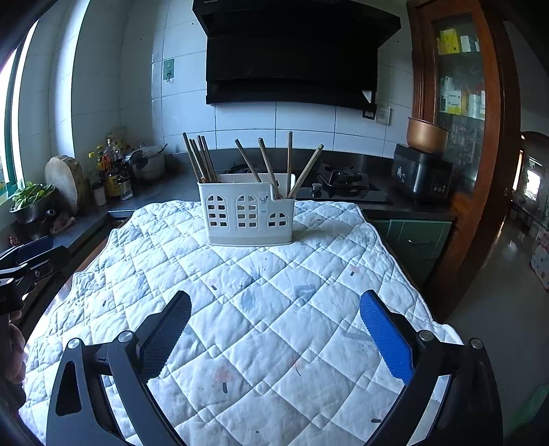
I need to know which of the dark kitchen counter at column 164, row 191 and the chopsticks at column 202, row 159 is farther from the camera. Use a full sentence.
Between the dark kitchen counter at column 164, row 191 and the chopsticks at column 202, row 159, the more distant from the lens is the dark kitchen counter.

Guess how far the surface at column 218, row 268 is from the lens. (Unit: m) No need to be exact. Use a full sentence.
The surface at column 218, row 268 is at a depth of 0.39 m.

The surface at column 323, row 131 closer than 2 m to the lens? Yes or no?
Yes.

From the camera's point of view, is the surface at column 317, row 60 more than 0.3 m away? Yes or no?
Yes.

From where the camera sits, does the surface at column 120, row 380 lie nearer than the surface at column 338, row 269? Yes or no?
Yes.

